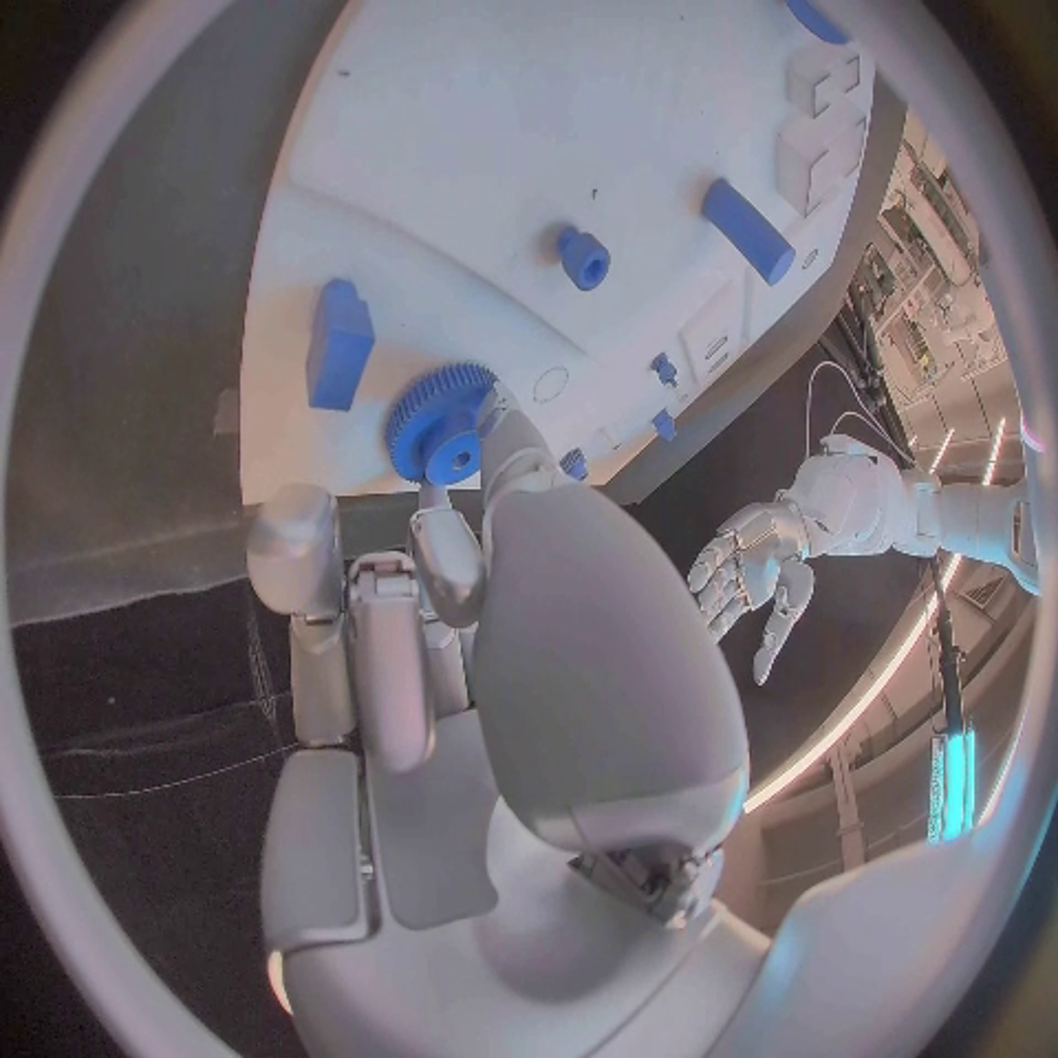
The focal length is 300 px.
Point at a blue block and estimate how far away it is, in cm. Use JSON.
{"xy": [342, 340], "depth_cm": 5.7}
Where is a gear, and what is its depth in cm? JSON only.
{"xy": [439, 426], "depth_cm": 11.8}
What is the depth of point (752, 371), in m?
0.346
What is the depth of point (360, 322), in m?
0.061
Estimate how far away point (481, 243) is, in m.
0.072
